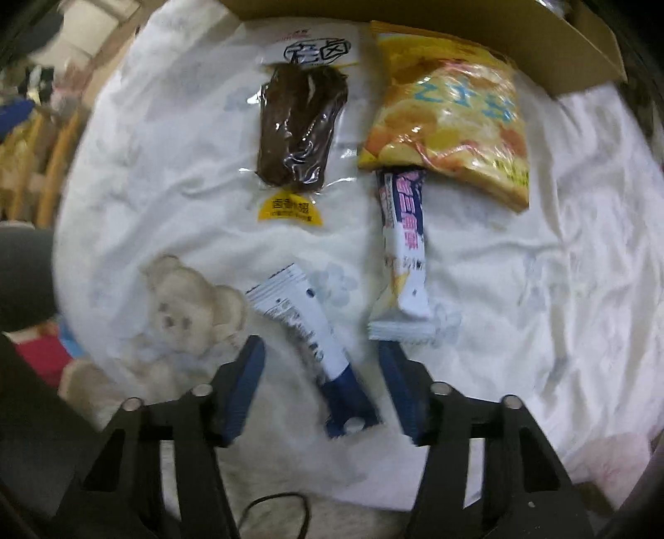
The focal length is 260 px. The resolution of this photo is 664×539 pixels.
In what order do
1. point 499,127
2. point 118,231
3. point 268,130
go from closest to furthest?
1. point 499,127
2. point 268,130
3. point 118,231

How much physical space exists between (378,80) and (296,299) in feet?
0.441

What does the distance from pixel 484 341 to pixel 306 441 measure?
0.368ft

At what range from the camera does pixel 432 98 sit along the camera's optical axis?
86 millimetres

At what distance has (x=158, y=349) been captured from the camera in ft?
0.450

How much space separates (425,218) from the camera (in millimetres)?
115

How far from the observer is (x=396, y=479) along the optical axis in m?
0.119

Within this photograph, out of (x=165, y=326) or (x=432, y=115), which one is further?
(x=165, y=326)

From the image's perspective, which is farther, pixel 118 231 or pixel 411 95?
pixel 118 231

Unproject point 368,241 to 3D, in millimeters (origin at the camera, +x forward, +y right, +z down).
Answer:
(121, 23, -16)

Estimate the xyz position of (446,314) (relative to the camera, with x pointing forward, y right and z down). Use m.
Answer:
(0.115, 0.062, 0.019)

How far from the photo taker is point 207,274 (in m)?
0.131

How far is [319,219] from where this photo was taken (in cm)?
12.5

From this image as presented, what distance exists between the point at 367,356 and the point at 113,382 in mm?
201

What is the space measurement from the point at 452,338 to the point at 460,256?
41mm

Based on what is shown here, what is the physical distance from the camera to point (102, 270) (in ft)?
0.468

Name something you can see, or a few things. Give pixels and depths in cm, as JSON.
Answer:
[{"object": "yellow chip bag", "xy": [452, 108], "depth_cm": 8.6}, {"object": "white-pink bar", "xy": [404, 244], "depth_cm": 10.6}, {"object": "brown meat snack pack", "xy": [296, 123], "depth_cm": 11.8}, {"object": "blue-white packet", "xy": [306, 327], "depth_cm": 11.0}]

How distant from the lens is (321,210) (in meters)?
0.125
